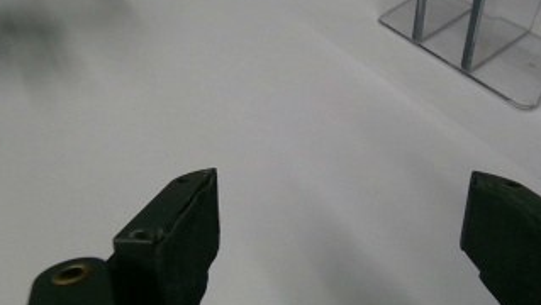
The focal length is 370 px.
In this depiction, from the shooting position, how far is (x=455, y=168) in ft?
0.594

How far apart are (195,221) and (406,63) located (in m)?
0.199

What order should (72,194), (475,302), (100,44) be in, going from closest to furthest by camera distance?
(475,302), (72,194), (100,44)

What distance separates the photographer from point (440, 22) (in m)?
0.237

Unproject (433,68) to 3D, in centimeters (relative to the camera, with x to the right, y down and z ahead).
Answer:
(10.3, -5.3, 22.5)

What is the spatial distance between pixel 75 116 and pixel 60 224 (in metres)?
0.095

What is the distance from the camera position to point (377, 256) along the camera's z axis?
0.544 feet

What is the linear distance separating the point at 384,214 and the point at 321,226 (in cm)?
3.2

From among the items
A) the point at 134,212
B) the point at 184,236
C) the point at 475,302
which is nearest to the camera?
the point at 184,236

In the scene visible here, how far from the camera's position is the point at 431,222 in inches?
6.61

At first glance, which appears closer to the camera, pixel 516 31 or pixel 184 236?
pixel 184 236

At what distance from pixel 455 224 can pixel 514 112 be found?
7.9cm

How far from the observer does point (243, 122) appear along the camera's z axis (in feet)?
0.788

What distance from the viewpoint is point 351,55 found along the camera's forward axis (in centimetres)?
25.2

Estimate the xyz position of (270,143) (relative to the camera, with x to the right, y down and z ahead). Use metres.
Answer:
(0.001, -0.005, 0.224)

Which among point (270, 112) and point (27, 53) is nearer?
point (270, 112)

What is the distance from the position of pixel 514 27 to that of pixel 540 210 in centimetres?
21.0

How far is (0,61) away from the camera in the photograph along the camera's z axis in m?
0.367

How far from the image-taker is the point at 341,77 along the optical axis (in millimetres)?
241

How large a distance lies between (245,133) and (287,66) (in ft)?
0.202

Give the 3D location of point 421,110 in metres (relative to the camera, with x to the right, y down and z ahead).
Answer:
(0.088, -0.024, 0.208)

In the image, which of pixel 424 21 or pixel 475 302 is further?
pixel 424 21

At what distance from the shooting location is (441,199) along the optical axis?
174 millimetres
